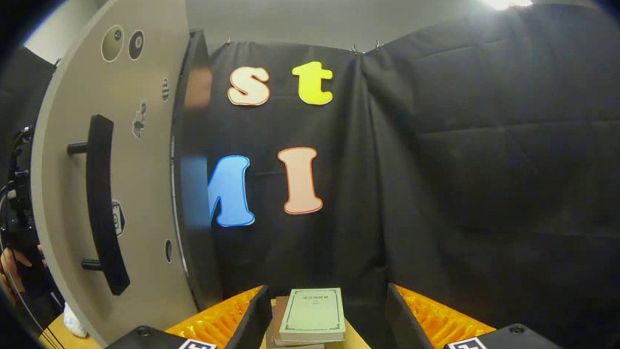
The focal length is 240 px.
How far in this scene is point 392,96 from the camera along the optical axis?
0.926 m

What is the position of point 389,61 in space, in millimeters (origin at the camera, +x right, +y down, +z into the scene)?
(364, -620, 966)

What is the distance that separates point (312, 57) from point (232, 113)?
543 mm

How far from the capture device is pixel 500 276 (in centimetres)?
51.3

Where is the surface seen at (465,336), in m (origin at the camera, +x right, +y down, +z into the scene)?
(0.068, 0.081, 0.063)

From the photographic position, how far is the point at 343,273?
93.9 centimetres

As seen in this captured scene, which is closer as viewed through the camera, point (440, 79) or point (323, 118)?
point (440, 79)

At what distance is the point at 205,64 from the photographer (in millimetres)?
571

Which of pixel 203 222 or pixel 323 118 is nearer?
pixel 203 222

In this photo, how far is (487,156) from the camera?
601mm

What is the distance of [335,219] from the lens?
3.221 feet

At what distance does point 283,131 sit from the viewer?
1004 mm

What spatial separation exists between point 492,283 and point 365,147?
0.812 m

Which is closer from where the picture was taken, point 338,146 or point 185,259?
point 185,259

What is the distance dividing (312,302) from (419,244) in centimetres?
47.5

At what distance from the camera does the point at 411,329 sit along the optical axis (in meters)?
0.082

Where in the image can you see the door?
(148, 141)

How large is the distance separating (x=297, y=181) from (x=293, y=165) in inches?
2.97
